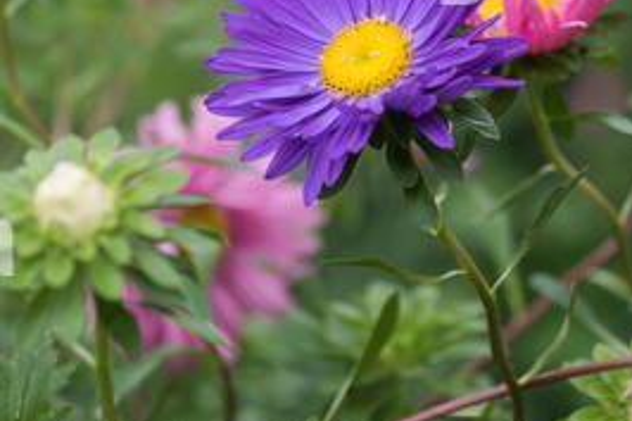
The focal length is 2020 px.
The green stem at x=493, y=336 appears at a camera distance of 422 millimeters.
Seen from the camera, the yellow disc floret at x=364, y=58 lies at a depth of 424 millimeters.
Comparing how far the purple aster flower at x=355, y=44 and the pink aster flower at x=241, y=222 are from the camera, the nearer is the purple aster flower.
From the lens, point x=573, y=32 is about 432 millimeters away.
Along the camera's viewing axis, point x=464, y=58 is 401 millimeters out.
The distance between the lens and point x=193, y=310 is 424 millimeters.
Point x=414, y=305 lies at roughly 513 millimeters from the camera.
